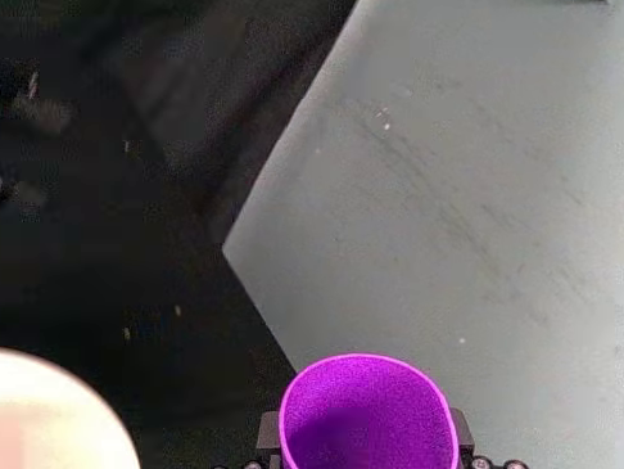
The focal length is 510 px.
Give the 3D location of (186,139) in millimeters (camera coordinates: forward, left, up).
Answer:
(898, 220, 167)

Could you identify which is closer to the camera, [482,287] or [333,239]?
[482,287]

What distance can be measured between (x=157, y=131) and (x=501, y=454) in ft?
2.412

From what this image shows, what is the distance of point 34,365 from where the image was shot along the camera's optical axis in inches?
9.84

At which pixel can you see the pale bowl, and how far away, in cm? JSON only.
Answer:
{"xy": [13, 454], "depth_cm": 25.6}

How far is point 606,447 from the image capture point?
563mm

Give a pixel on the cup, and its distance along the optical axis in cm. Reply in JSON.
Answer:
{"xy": [367, 446], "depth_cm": 16.5}

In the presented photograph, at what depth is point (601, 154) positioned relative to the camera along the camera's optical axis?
1.959 ft

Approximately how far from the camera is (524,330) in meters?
0.634

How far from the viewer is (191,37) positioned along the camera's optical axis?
2.698ft

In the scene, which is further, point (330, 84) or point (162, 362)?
point (330, 84)

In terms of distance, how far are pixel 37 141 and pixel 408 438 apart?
0.523 meters

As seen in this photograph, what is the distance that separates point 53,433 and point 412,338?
0.559 meters

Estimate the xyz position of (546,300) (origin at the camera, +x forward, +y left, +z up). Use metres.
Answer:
(0.620, -0.293, -0.082)

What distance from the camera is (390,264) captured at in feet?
2.530

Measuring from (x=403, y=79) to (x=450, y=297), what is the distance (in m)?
0.346

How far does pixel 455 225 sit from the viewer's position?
709mm

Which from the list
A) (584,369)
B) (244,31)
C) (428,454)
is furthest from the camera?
(244,31)

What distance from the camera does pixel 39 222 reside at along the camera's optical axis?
446mm
